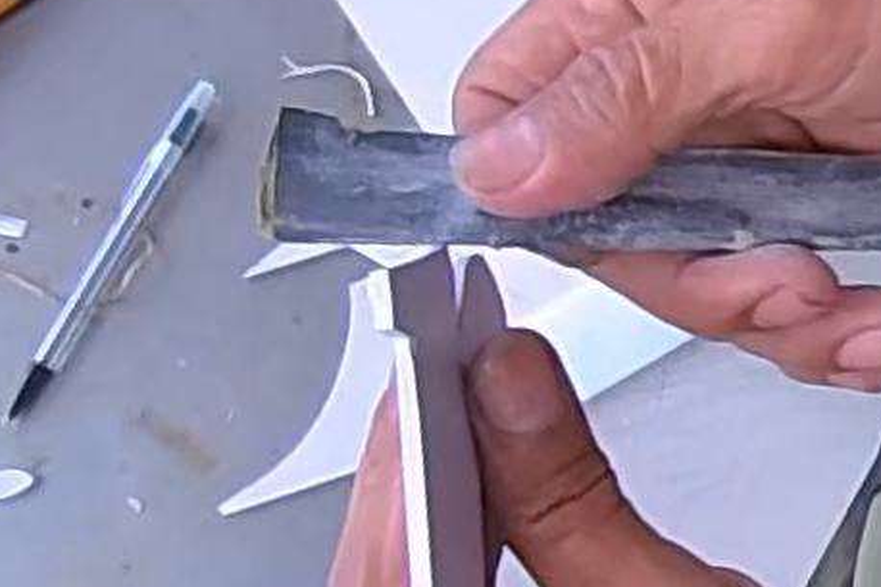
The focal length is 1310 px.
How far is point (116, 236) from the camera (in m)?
0.513
